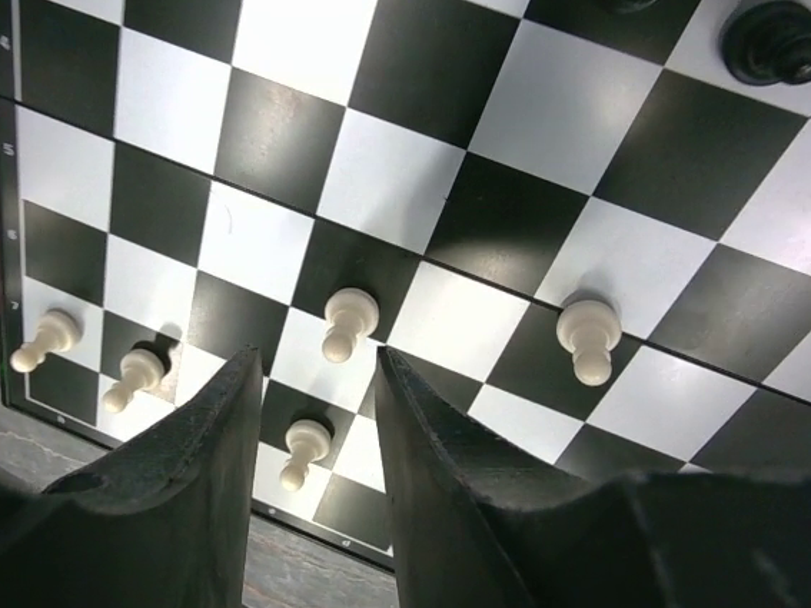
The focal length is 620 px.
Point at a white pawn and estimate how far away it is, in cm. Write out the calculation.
Pixel: (60, 332)
Edge pixels: (18, 370), (70, 318)
Size in pixels = sqrt((70 - 18)**2 + (370 - 318)**2) = 74 px
True size ~ 2.5 cm
Depth = focal length * true size / size in pixels = 620 * 2.5 / 74 = 20.9 cm
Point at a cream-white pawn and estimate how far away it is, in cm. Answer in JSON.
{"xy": [587, 328], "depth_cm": 15.6}
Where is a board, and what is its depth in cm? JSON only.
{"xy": [299, 120], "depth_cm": 15.9}
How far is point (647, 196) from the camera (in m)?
0.144
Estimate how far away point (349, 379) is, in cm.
19.9
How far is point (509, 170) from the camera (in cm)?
15.0
